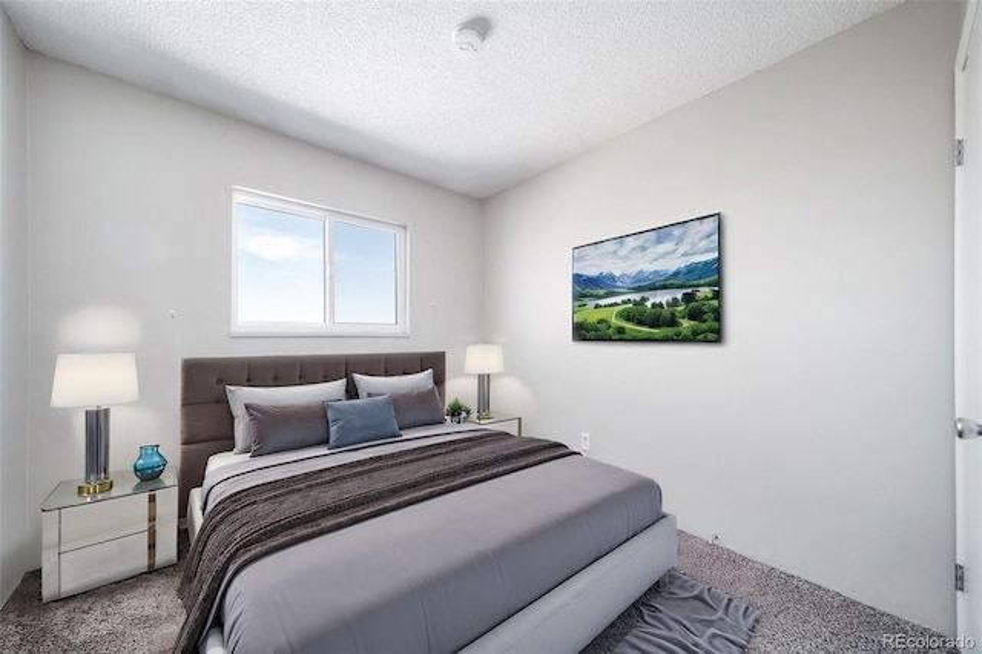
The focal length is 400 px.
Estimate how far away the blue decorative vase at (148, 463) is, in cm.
219.9
